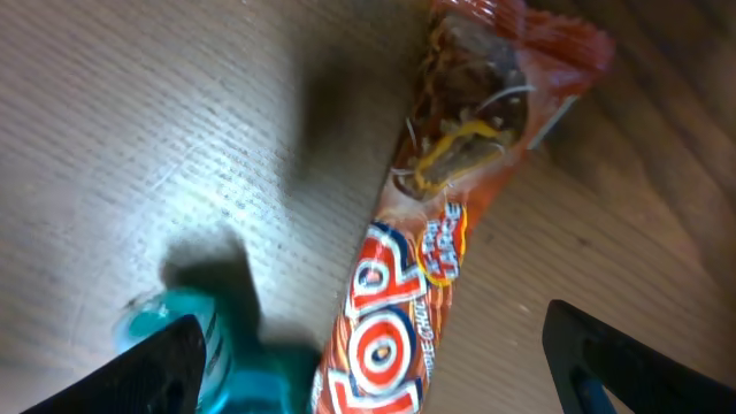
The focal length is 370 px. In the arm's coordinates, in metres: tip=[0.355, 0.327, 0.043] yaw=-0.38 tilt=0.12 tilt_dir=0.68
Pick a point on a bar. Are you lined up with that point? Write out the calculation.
Bar: at (437, 265)
Spot straight below the gripper: (359, 286)
Offset right in the picture ≈ 0.027 m
Offset up in the picture ≈ 0.004 m
Picture right, in the arm's axes = (cos(yaw), sin(yaw)) = (cos(-0.38), sin(-0.38)) = (0.929, -0.371)
Picture up, in the arm's axes = (-sin(yaw), cos(yaw)) = (0.371, 0.929)
Move = offset right × picture right + offset up × picture up = 0.027 × (0.929, -0.371) + 0.004 × (0.371, 0.929) = (0.027, -0.006) m
Target = tip + move = (0.355, 0.327) + (0.027, -0.006) = (0.382, 0.321) m
Distance to move = √(0.027² + (-0.006)²) = 0.028 m
Lined up (within 0.02 m)? 0.028 ≥ 0.02, so no
